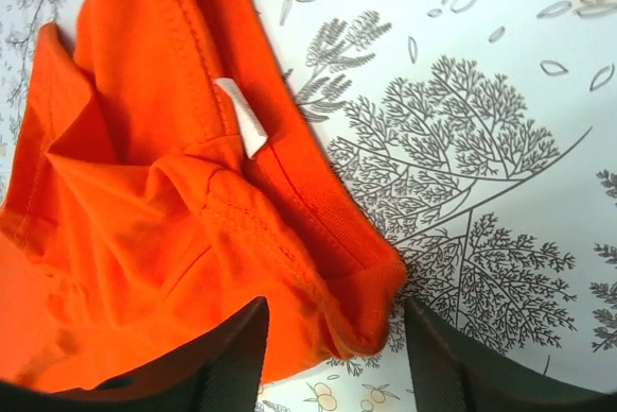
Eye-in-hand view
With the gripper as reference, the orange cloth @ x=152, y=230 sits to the left.
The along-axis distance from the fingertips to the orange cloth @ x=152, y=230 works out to five centimetres.
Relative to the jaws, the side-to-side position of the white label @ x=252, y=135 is three centimetres left.
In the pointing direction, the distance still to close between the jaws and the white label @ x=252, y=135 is six centimetres.
